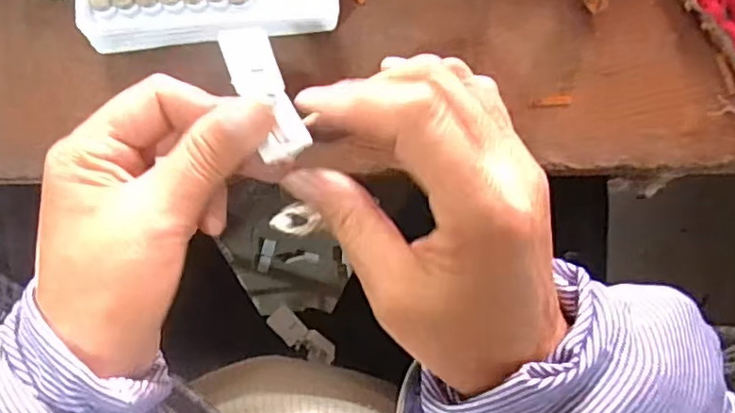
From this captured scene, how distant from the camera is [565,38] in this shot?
36.0cm

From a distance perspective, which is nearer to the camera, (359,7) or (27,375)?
(27,375)

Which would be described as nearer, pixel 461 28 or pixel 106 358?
pixel 106 358

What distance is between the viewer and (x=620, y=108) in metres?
0.36

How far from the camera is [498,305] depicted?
0.23m

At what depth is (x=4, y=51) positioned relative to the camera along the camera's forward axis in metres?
0.31

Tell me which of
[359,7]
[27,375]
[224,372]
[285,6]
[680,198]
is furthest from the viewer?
[680,198]

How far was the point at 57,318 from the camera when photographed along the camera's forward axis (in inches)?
7.95

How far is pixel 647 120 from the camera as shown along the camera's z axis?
0.36 meters

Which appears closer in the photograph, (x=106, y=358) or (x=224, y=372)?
(x=106, y=358)

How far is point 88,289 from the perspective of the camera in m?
0.20

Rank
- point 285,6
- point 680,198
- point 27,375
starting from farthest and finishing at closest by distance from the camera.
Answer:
1. point 680,198
2. point 285,6
3. point 27,375

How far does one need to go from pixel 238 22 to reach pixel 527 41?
0.519 feet

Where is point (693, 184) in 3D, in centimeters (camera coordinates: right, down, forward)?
(35.1, -2.6, 76.7)

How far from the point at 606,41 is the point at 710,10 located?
5.5 centimetres

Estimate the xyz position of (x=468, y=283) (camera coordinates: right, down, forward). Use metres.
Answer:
(0.033, 0.026, 0.223)

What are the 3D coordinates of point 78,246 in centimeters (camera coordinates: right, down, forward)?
(-10.4, 1.5, 20.6)

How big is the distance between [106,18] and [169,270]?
0.15 meters

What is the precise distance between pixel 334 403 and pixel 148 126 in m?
0.21

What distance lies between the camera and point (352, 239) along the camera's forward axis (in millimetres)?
235

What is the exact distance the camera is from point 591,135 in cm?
35.7

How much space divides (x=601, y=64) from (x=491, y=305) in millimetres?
194

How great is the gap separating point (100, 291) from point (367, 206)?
0.335 ft
